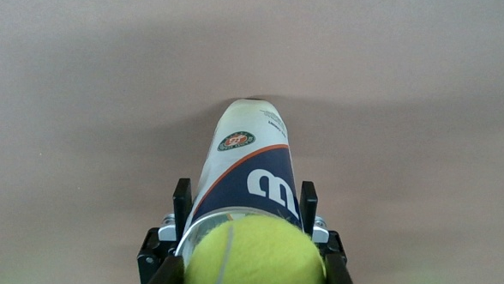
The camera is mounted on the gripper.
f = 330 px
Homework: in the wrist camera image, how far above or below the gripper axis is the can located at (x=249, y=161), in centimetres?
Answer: Up by 4.5 cm
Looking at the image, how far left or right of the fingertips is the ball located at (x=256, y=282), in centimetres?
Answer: Right by 0.3 cm
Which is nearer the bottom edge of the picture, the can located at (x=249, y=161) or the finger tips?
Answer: The finger tips
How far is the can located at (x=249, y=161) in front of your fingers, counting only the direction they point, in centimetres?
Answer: 4.9 cm
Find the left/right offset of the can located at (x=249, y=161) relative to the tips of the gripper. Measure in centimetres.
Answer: Left by 0.6 cm
